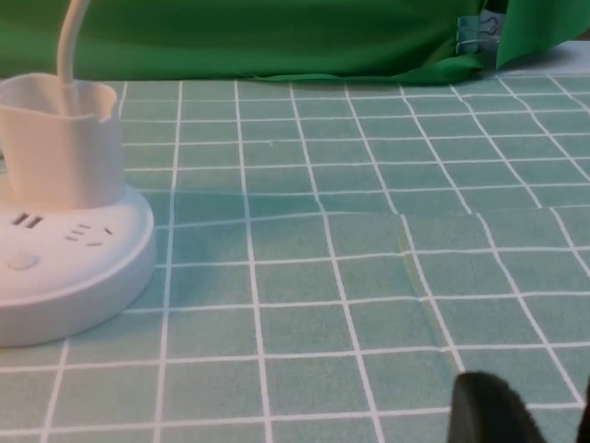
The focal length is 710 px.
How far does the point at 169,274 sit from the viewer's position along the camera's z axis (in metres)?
0.395

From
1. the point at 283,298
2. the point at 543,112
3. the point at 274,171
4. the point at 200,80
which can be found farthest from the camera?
the point at 200,80

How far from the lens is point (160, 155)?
1.660 ft

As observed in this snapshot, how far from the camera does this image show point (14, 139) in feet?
1.234

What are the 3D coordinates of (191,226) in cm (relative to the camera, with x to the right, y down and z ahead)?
(-6.3, 0.3, 43.3)

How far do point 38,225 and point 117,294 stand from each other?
62 millimetres

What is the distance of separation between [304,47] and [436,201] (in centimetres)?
22.2

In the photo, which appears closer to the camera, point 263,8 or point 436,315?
point 436,315

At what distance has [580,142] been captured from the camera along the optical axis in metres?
0.520

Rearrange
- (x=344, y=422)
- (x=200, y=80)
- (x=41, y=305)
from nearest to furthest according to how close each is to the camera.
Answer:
(x=344, y=422)
(x=41, y=305)
(x=200, y=80)

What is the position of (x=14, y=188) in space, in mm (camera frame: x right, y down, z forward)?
(-158, -19, 403)

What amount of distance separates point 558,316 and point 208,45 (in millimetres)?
377

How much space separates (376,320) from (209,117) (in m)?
0.256

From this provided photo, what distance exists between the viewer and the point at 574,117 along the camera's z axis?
1.810ft

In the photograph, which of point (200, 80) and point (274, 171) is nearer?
point (274, 171)

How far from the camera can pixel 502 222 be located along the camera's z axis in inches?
17.14

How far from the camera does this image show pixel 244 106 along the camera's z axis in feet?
1.872

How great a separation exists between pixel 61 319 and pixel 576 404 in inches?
9.52

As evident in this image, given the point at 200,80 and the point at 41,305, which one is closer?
the point at 41,305

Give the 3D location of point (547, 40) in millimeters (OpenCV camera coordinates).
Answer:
(217, -155, 625)

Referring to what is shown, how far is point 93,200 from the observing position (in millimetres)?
390

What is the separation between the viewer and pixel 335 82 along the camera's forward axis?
0.609 m
